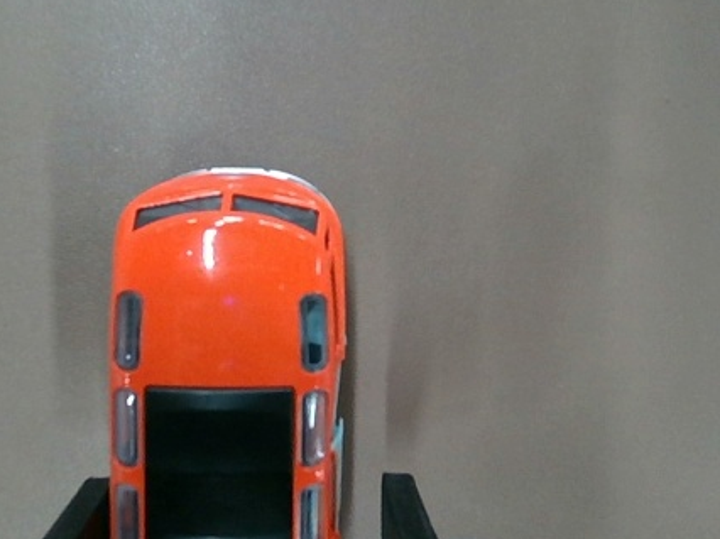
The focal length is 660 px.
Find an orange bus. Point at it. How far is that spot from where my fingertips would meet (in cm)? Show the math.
Where the fingertips would meet: at (251, 505), depth ≈ 16.4 cm
Orange bus: at (229, 321), depth ≈ 12.6 cm
Ahead = object depth − fingertip depth = 12.6 − 16.4 = -3.8 cm
Right of the fingertips ≈ -0.2 cm
Down from the fingertips ≈ -5.0 cm
Total distance = √(ahead² + right² + down²) = √((-3.8)² + (-0.2)² + (-5.0)²) = 6.3 cm
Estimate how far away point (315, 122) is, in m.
0.17
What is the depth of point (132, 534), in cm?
12.8
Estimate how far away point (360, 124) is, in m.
0.17
